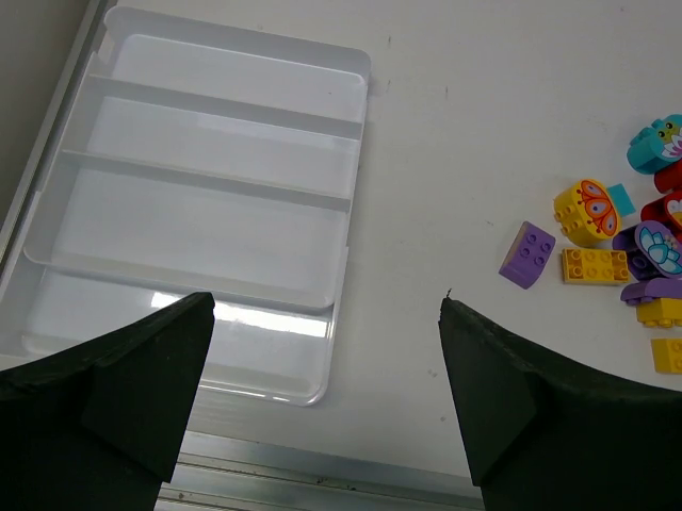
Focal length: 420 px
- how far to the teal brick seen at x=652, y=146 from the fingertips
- 44.8 cm
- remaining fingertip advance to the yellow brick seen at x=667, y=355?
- 9.9 cm
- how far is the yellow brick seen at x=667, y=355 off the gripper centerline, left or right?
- right 31.3 cm
